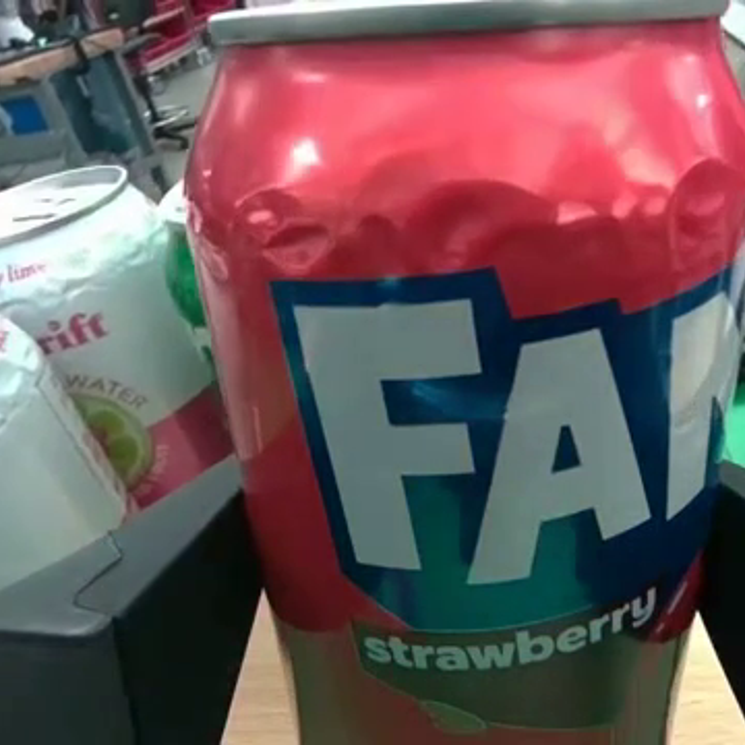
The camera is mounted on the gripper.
Operator: How far is the red Fanta strawberry can @ <474, 172> from my fingertips?
Robot: 6.5 cm
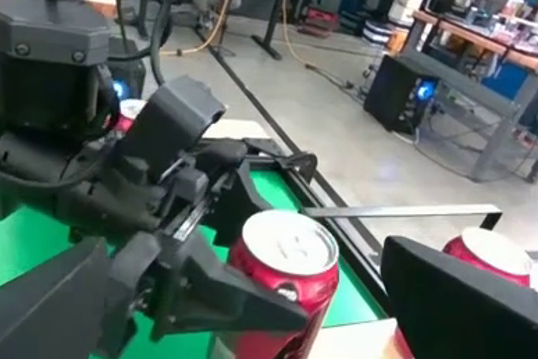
Operator: How far is the red Coca-Cola can @ <285, 251> from my fingertips?
Robot: 14.2 cm
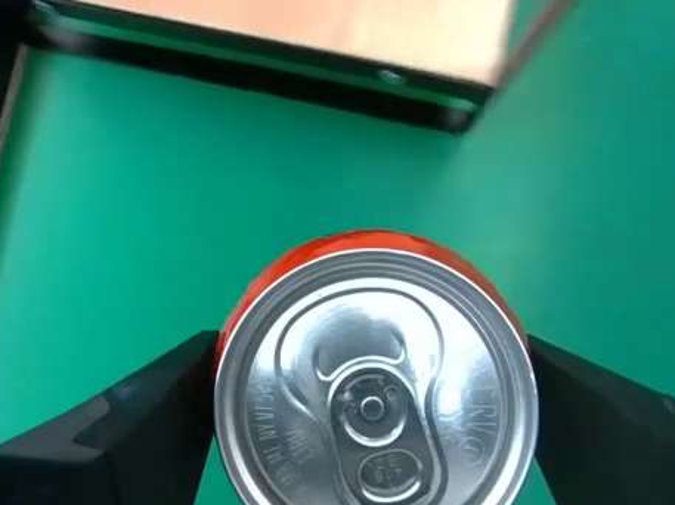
Operator: How far is the can from my fingertips?
Robot: 2.8 cm
